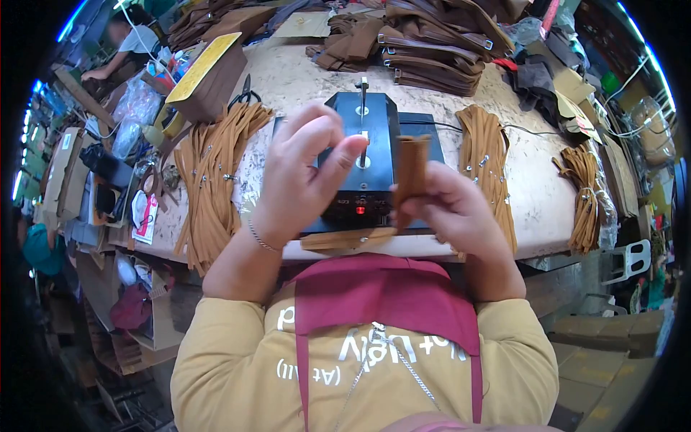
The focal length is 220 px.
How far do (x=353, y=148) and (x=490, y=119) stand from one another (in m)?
0.504

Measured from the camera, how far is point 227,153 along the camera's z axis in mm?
454

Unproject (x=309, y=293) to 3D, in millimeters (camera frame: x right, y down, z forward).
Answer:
(-50, 95, 248)

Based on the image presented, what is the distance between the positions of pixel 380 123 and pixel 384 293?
242 mm

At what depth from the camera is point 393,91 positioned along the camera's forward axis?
1.797 ft

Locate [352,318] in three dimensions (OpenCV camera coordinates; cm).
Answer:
(0.1, 10.7, 20.8)

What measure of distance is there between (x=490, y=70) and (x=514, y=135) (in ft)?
1.114

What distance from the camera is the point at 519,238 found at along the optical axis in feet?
1.523

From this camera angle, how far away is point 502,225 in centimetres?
43.5

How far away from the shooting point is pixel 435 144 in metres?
0.487

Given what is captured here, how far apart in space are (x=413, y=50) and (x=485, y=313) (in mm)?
613

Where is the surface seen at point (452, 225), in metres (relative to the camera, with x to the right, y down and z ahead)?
(0.099, 0.012, 0.202)

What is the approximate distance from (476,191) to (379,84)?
0.505 metres

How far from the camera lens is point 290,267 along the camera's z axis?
50.3cm

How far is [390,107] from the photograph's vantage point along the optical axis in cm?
33.6

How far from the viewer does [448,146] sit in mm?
508

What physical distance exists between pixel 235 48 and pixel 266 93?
0.697 feet

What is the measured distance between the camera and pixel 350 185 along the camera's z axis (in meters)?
0.298
